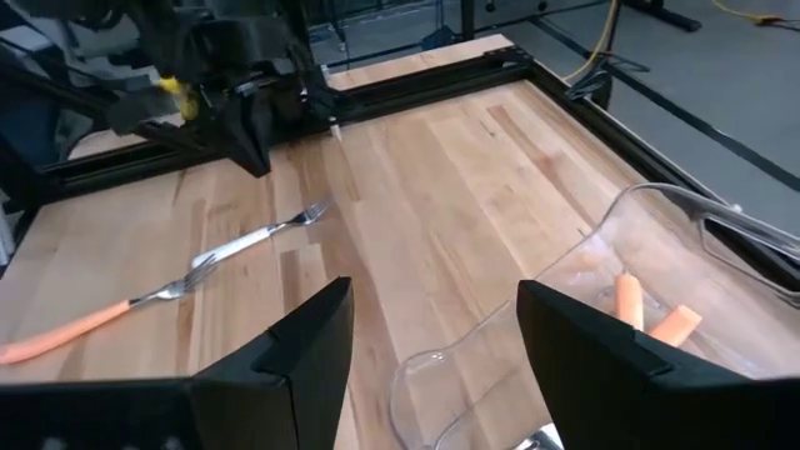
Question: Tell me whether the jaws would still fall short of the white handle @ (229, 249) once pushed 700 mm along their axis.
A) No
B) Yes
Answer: A

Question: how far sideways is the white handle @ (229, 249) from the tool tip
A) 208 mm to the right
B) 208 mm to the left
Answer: B

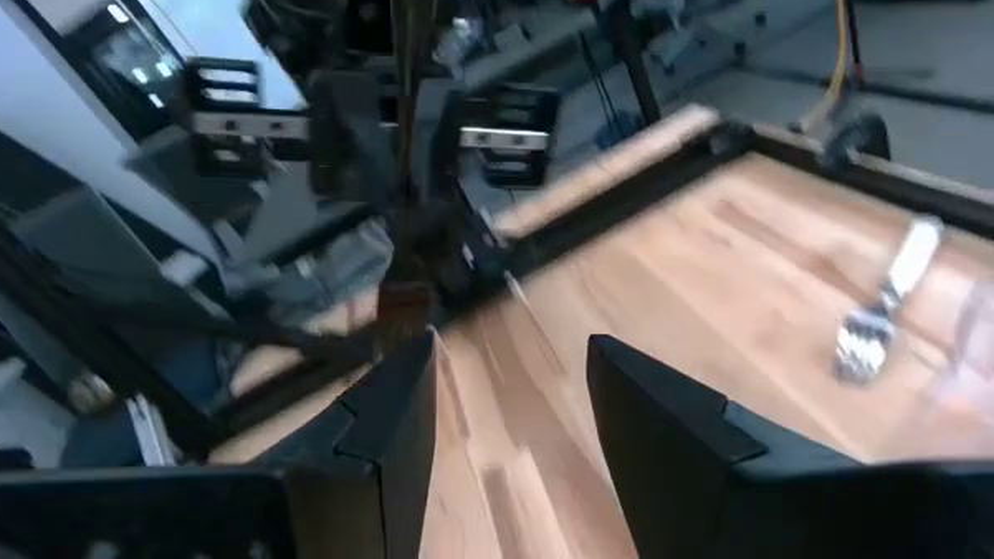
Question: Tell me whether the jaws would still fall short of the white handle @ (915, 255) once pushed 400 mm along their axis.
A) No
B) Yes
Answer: A

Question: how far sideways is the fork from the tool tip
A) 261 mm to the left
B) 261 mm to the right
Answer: B

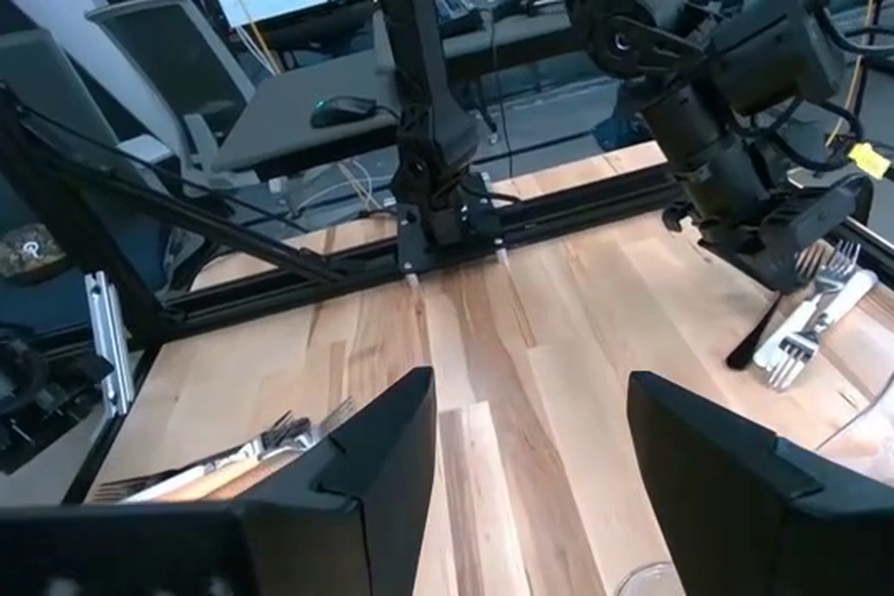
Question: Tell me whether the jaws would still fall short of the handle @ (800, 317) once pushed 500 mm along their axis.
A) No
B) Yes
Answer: A

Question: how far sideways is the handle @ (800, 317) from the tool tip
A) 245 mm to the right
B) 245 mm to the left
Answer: A

